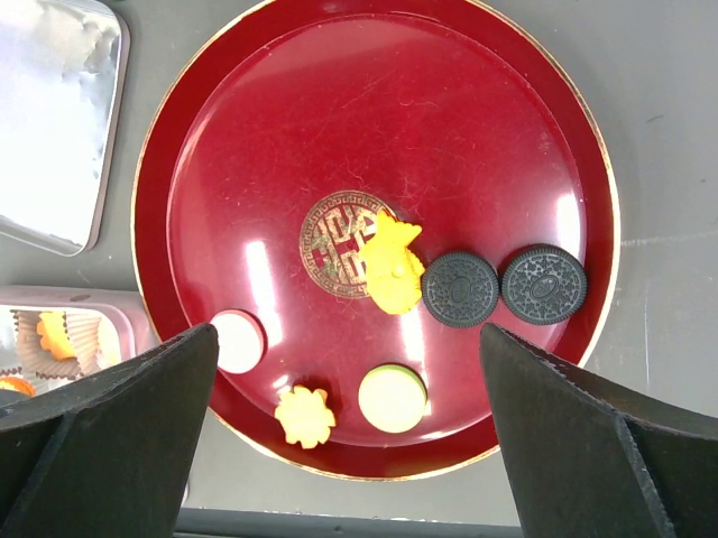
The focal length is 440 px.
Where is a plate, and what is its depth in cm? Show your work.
Location: (322, 112)
Edge pixels: (134, 239), (618, 239)
Size in the image = 618 − 134 = 484 px
True size ≈ 30.0 cm
Depth = focal length × true size ÷ size in the image = 440 × 30.0 ÷ 484 = 27.3 cm
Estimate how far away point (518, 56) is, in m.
0.23
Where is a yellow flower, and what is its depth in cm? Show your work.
Location: (303, 414)
Edge pixels: (293, 389), (318, 443)
Size in the image = √((318 − 293)² + (443 − 389)²) = 60 px
True size ≈ 4.0 cm
Depth = focal length × true size ÷ size in the image = 440 × 4.0 ÷ 60 = 29.3 cm
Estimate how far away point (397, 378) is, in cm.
28.2
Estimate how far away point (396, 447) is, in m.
0.29
